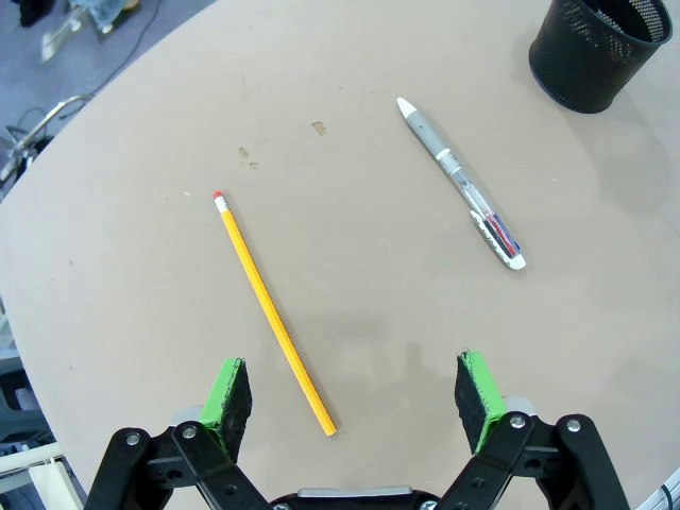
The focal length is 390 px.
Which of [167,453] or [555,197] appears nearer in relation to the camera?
[167,453]

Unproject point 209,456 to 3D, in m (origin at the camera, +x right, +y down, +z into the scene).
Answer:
(-0.032, 0.049, 0.083)

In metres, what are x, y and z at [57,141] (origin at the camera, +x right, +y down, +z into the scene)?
(-0.290, -0.122, 0.308)

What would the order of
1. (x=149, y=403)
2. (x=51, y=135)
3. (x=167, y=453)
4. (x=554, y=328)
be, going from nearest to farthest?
(x=167, y=453) → (x=554, y=328) → (x=149, y=403) → (x=51, y=135)

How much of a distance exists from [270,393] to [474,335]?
14.2cm

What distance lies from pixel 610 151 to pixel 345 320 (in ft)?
0.77

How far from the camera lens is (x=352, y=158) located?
260 millimetres

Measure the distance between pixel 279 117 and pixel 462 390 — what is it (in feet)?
0.75

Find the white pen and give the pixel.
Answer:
[459, 183]

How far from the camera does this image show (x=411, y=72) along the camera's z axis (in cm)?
26.1

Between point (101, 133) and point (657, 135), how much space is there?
0.49 metres

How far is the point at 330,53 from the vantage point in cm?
27.2

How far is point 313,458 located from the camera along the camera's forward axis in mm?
240

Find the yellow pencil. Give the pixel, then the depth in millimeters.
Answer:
(271, 313), 251 millimeters

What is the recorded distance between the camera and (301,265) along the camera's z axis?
0.26 metres

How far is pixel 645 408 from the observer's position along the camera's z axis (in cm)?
20.7

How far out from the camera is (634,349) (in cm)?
21.4

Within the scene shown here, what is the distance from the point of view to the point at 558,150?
0.24 m
